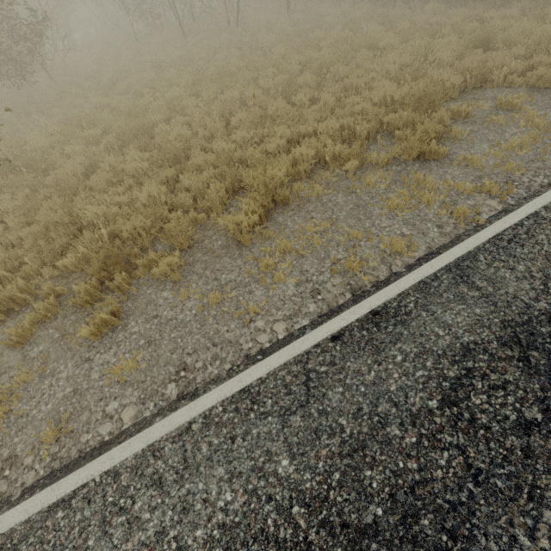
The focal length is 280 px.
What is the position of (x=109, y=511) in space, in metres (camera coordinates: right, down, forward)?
(-1.47, 2.10, 2.45)

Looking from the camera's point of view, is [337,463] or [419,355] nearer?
[337,463]

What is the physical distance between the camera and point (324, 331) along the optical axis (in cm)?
329

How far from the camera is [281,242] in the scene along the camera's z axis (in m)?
4.42

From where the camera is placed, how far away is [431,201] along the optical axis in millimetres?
4617

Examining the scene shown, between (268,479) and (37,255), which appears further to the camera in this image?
(37,255)

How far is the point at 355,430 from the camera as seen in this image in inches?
100.0

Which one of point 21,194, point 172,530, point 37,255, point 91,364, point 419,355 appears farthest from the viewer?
point 21,194

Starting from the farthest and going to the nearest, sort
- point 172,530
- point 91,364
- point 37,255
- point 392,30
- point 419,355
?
point 392,30
point 37,255
point 91,364
point 419,355
point 172,530

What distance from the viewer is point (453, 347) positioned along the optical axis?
114 inches

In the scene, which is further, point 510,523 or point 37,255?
point 37,255

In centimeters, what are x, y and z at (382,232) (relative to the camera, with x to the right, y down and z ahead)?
(171, -68, 439)

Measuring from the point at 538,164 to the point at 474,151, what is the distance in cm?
102

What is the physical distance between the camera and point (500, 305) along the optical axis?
312 cm

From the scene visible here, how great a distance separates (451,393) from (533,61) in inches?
367

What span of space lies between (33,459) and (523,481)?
4626 mm

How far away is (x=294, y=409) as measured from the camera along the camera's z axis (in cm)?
275

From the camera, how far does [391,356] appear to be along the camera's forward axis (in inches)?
116

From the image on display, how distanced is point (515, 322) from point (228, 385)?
318cm

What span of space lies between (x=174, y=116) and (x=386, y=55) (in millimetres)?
7368

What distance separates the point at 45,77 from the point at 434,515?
73.9ft

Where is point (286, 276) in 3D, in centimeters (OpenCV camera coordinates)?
(16, 2, 411)

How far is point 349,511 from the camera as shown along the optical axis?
218cm
